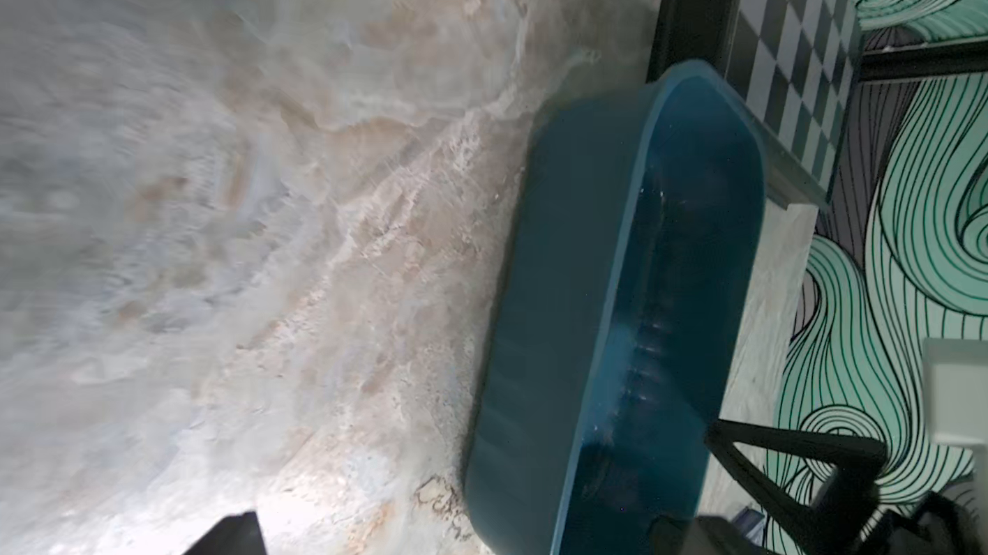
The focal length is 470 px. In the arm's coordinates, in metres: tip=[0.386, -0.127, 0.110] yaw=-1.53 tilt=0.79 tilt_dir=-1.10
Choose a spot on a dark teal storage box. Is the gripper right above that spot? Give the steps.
Dark teal storage box: pixel (660, 309)
Spot straight below the gripper: (285, 384)
Error right in the image ≈ 0.242 m
Error up in the image ≈ -0.012 m, after correcting for the viewing angle (in raw pixels, the point is above the landing spot)
Image right, in the arm's axes = (cos(yaw), sin(yaw)) = (cos(-1.53), sin(-1.53)) = (0.041, -0.999)
Image up, in the arm's axes = (-sin(yaw), cos(yaw)) = (0.999, 0.041)
Move = error right × image right + error up × image up = 0.242 × (0.041, -0.999) + (-0.012) × (0.999, 0.041) = (-0.002, -0.242) m
Goal = tip + move = (0.386, -0.127) + (-0.002, -0.242) = (0.384, -0.369) m
Distance to move = √((-0.002)² + (-0.242)²) = 0.242 m
Lined up (within 0.02 m)? 0.242 ≥ 0.02, so no
